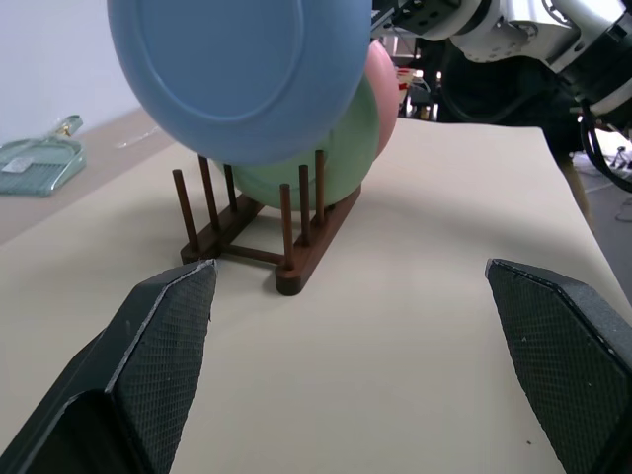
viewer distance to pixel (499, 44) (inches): 12.4
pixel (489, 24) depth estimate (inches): 11.7
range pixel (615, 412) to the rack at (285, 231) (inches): 10.0
